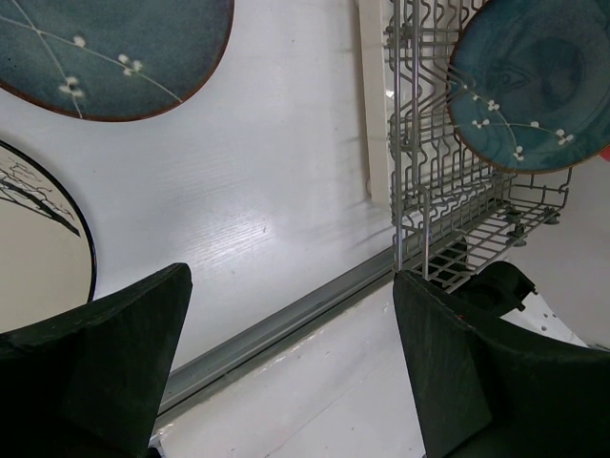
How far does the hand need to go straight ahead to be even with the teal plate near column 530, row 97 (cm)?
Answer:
31.3cm or so.
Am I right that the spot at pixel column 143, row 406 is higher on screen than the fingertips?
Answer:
No.
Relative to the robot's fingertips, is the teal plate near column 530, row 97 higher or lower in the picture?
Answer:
The teal plate near column 530, row 97 is higher in the picture.
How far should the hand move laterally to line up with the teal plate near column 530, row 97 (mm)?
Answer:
Best guess: 264mm right.
